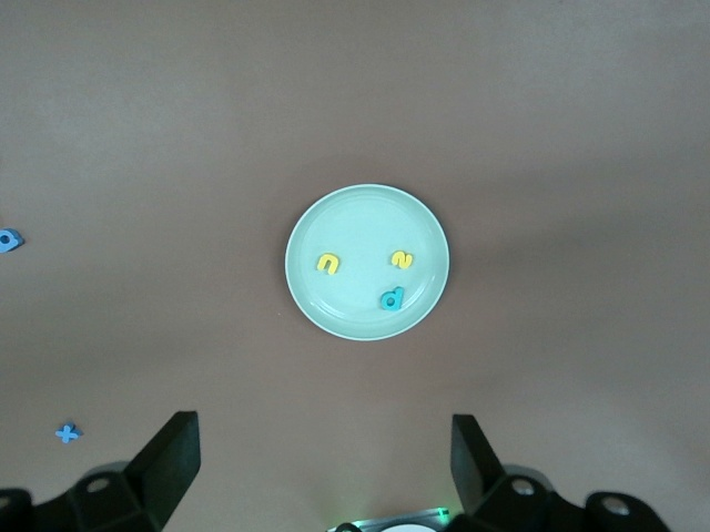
the blue plate at [368, 248] forward separation from the fingertips along the approach axis (mm): 378
the blue plate at [368, 248] horizontal side vs hand: right
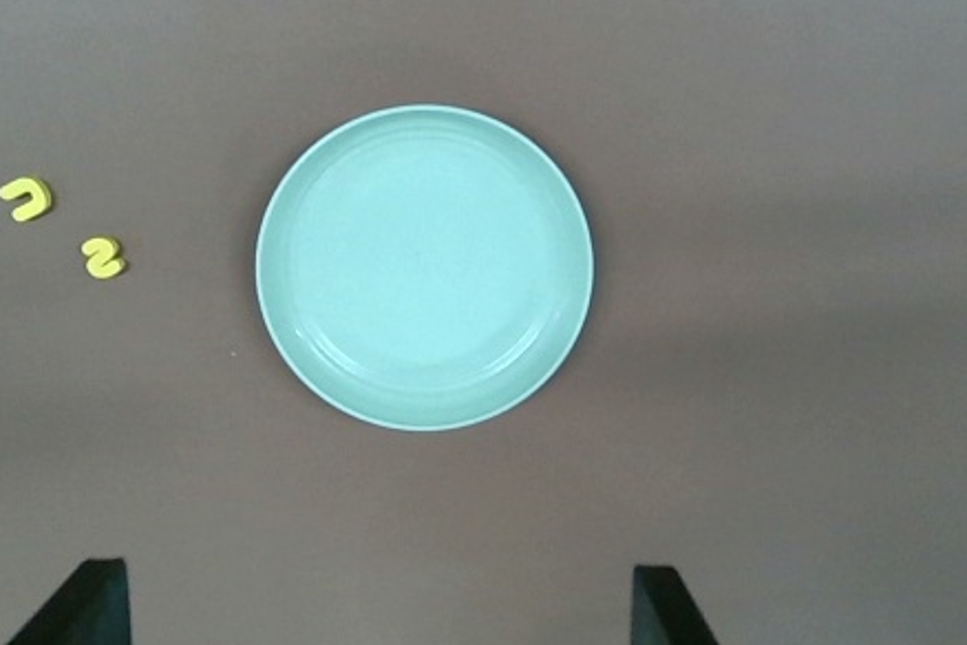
the blue plate at [427, 237] forward separation from the fingertips along the approach axis (mm): 362
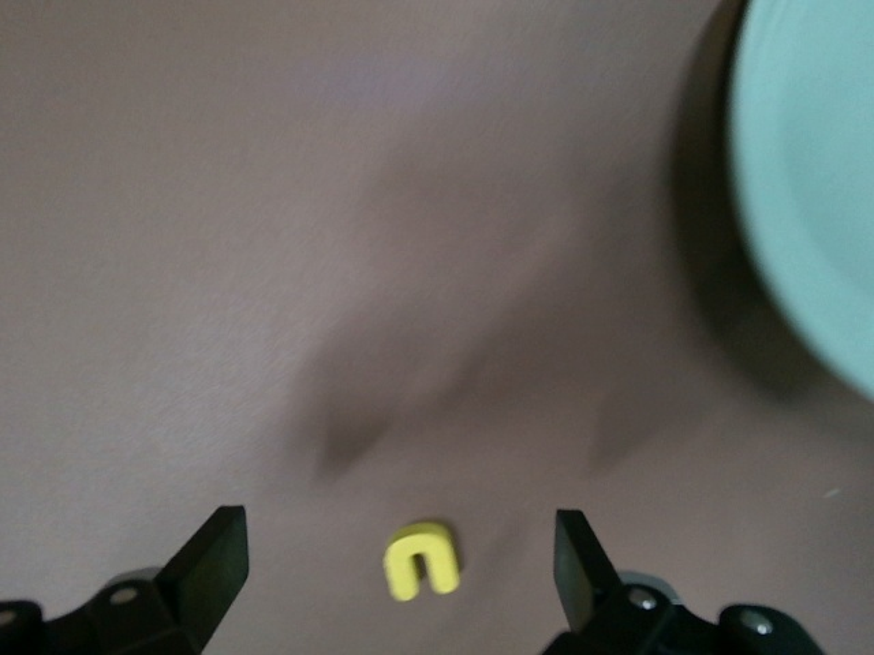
the blue plate at [802, 78] forward separation from the fingertips along the approach axis (mm): 12
